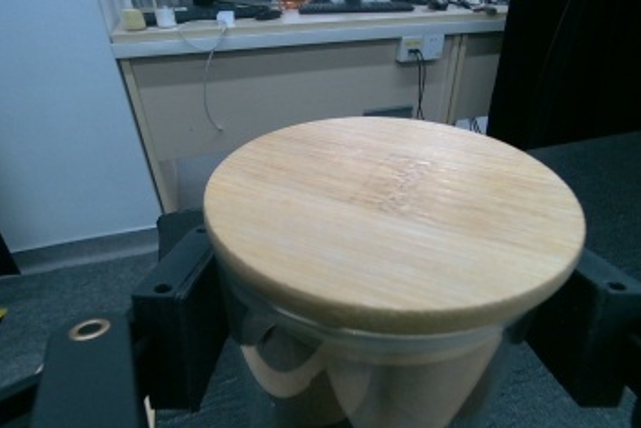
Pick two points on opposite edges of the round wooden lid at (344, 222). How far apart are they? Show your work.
Real size ~ 6.4 cm
Opposite edges: (205, 214), (584, 238)
Size in the image = sqrt((584 - 205)**2 + (238 - 214)**2) = 380 px
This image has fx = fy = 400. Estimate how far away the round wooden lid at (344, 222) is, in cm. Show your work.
Depth = focal length * real size / size in the image = 400 * 6.4 / 380 = 6.7 cm
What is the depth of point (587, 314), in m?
0.07
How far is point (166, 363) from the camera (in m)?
0.07
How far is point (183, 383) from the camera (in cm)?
7.2
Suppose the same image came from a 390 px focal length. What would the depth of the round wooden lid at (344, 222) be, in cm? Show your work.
Depth = focal length * real size / size in the image = 390 * 6.4 / 380 = 6.6 cm
